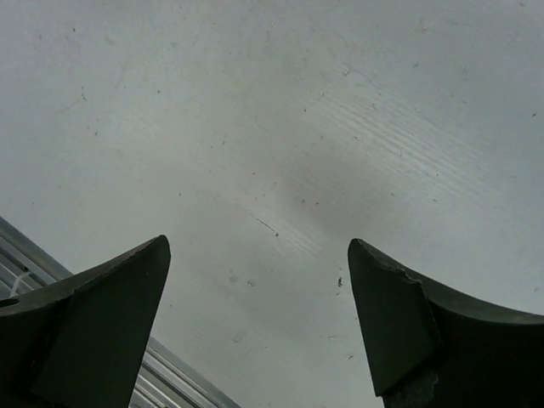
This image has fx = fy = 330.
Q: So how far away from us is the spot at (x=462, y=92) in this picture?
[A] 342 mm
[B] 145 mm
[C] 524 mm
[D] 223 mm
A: [D]
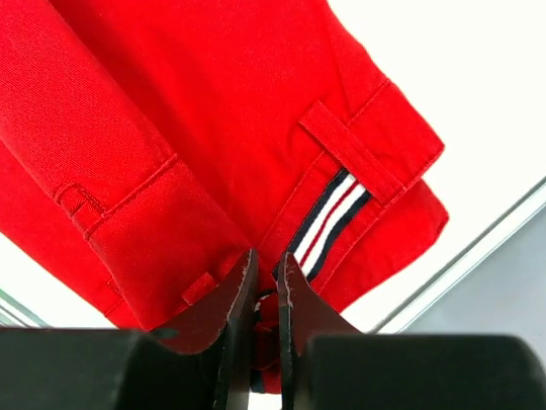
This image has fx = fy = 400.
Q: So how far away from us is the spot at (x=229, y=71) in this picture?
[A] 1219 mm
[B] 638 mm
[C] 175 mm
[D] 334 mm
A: [C]
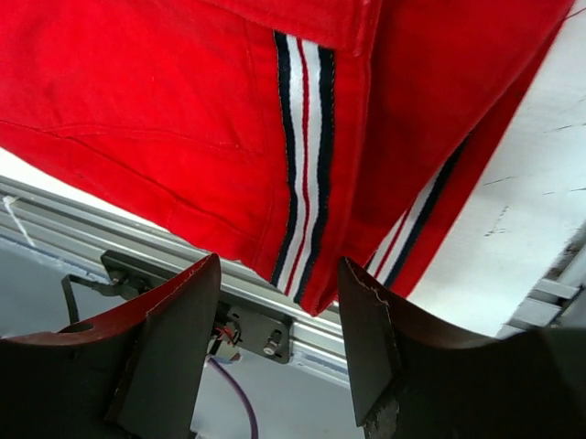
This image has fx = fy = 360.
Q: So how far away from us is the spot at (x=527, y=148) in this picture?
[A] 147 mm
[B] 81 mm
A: [A]
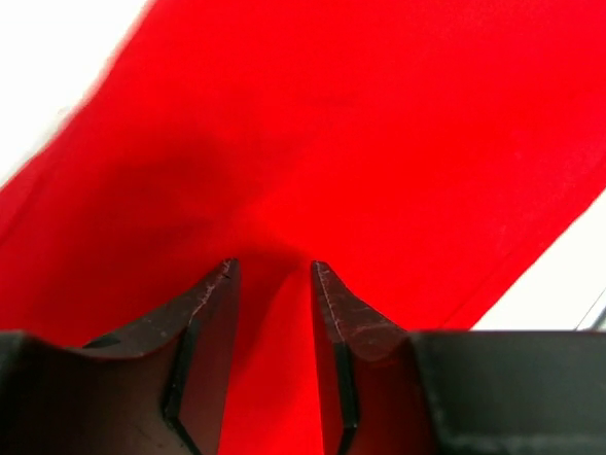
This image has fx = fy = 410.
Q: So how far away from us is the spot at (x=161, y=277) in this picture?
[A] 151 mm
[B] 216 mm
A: [A]
